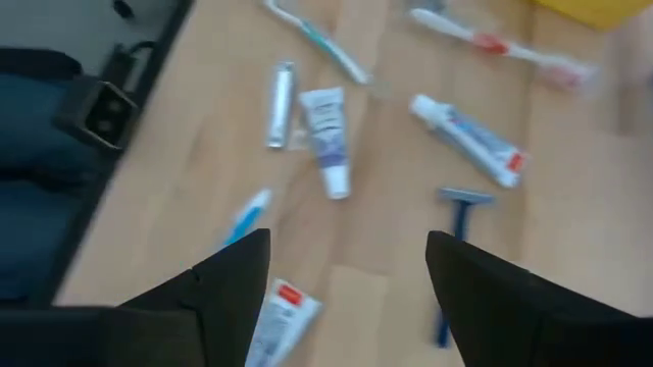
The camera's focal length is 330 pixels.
The side-to-side move that centers the gripper on the white tube at (322, 101) is 1.2 cm left.
Seen from the wrist camera, the toothbrush at (567, 72) is offset from the fingertips by 19.6 cm right.
The distance from the camera to the white tube at (322, 101) comes out to 28.1 cm.
According to the wrist camera, the toothbrush at (567, 72) sits relative to the claw's center line at 4.8 cm up.
In the gripper's forward direction, the gap from the tips to the toothbrush at (567, 72) measures 19.9 cm.
